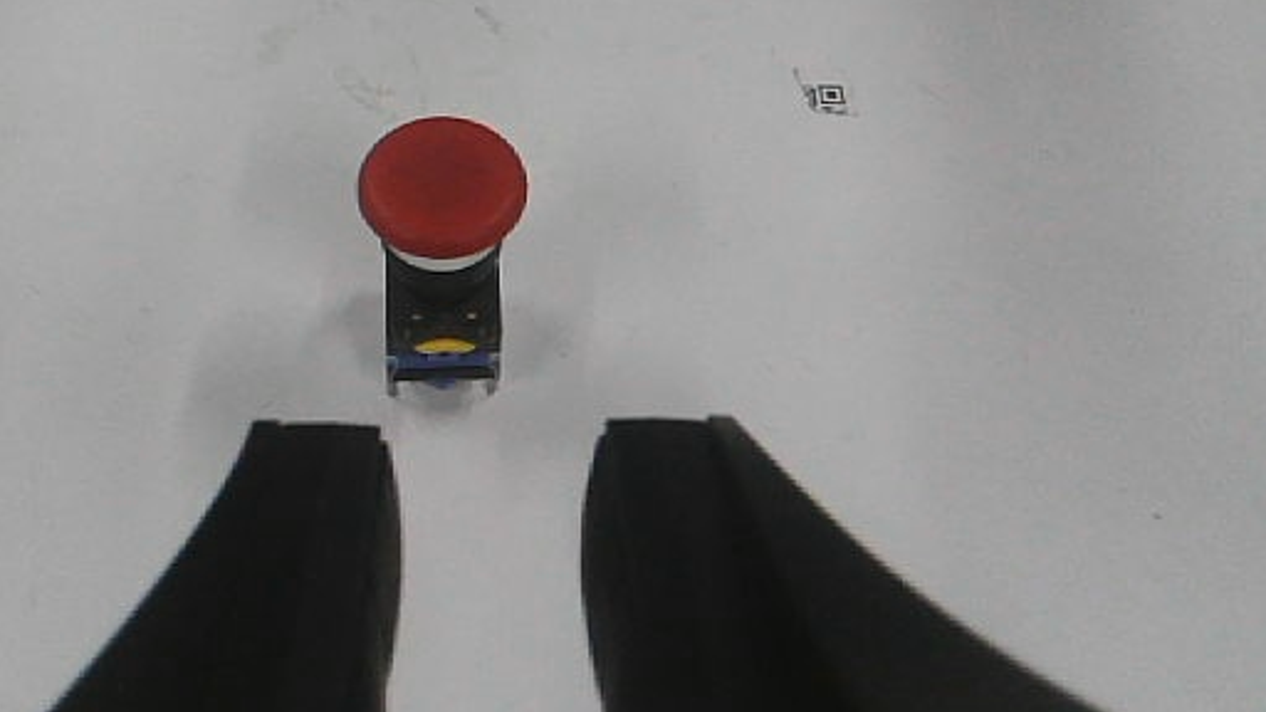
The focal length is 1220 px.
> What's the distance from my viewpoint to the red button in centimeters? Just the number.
27.2
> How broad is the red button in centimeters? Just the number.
3.7
